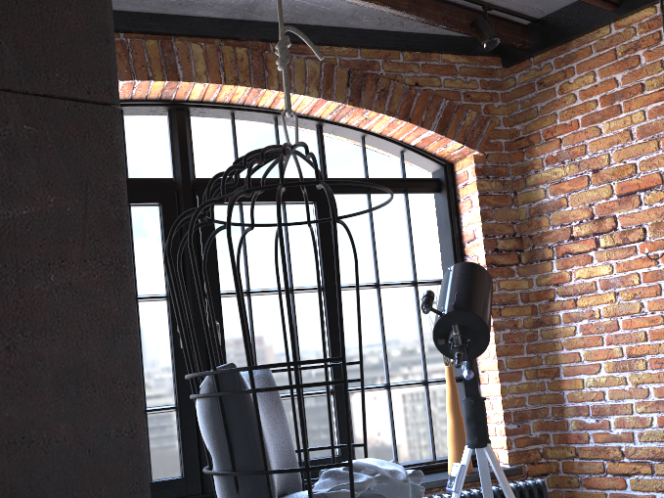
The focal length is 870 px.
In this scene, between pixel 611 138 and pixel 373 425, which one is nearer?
pixel 611 138

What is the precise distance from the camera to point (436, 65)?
14.7 feet

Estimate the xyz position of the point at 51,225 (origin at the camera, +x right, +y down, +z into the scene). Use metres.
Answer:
(-0.28, -0.02, 0.87)

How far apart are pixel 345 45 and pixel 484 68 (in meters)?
0.80

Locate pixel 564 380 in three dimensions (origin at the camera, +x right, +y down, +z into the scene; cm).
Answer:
(116, 65, 427)

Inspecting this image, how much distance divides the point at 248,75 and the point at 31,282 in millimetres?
3324

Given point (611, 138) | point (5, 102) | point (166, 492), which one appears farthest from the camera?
point (611, 138)

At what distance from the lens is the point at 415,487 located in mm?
2745

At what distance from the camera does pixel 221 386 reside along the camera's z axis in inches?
89.6

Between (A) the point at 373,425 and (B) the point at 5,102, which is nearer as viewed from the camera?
(B) the point at 5,102

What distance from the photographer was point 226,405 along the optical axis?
2270 millimetres

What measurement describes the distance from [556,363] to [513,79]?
1.49m

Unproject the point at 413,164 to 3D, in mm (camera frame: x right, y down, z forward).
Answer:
(453, -466, 4859)

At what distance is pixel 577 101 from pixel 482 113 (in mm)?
500

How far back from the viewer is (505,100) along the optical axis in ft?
15.1

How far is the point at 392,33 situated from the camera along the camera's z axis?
438 cm

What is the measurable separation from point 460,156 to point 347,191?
62 cm

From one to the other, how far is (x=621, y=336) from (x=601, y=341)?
0.36 feet

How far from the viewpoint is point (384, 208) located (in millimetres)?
42782

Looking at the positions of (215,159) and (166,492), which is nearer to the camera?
(166,492)

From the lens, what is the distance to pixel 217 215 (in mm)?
42360

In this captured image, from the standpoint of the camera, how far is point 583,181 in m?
4.22

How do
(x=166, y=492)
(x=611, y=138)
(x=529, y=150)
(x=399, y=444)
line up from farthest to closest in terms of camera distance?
(x=399, y=444)
(x=529, y=150)
(x=611, y=138)
(x=166, y=492)
